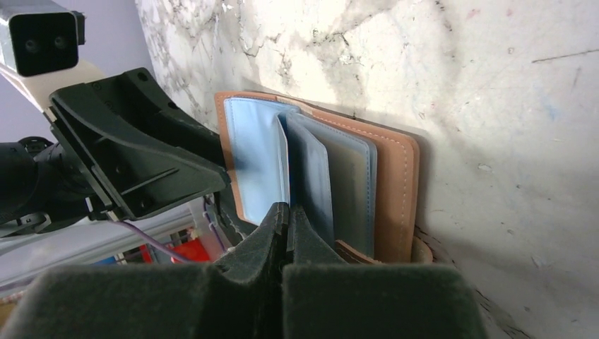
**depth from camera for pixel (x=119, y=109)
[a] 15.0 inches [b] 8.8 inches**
b

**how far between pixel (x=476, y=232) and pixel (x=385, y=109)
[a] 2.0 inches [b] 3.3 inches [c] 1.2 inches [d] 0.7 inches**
a

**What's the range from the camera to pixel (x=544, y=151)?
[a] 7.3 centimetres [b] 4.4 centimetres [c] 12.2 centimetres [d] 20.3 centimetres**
a

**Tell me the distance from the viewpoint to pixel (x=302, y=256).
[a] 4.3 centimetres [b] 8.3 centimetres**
b

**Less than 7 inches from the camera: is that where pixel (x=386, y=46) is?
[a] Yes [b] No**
a

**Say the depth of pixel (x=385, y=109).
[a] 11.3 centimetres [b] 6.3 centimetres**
a

